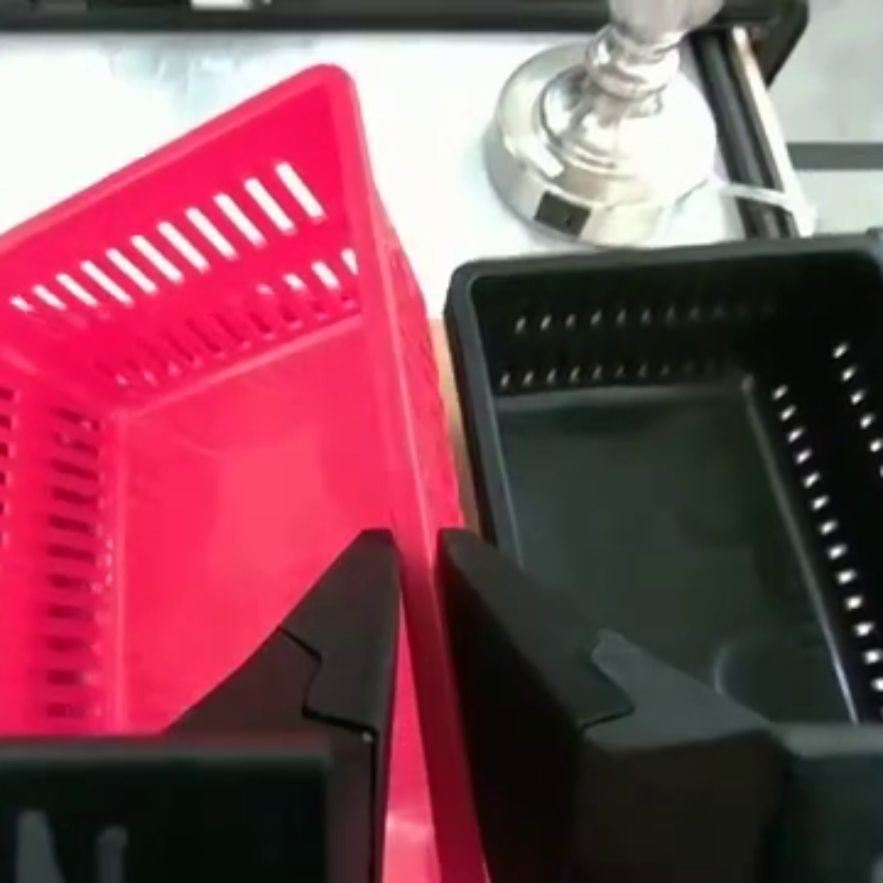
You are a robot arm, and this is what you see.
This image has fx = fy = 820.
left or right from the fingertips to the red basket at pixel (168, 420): left
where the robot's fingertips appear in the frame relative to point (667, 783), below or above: above
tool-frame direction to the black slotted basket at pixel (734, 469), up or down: down
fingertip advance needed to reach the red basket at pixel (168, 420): 116 millimetres
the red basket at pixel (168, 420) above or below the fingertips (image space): above
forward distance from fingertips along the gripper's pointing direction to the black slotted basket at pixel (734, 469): 136 millimetres
